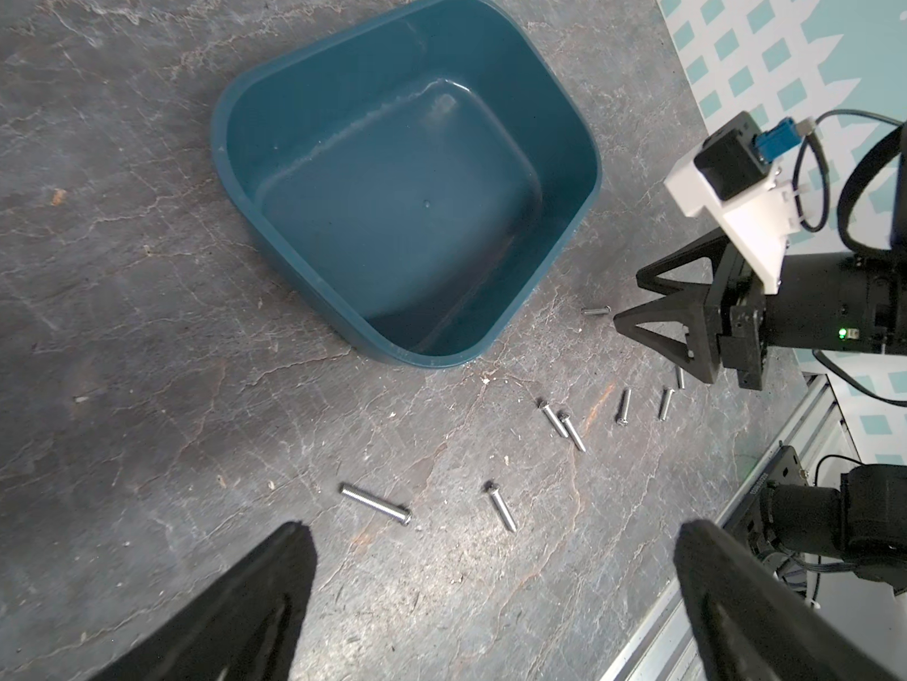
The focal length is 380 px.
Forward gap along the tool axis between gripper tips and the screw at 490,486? Around 121 millimetres
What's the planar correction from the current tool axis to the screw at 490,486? 1 millimetre right; 114 millimetres down
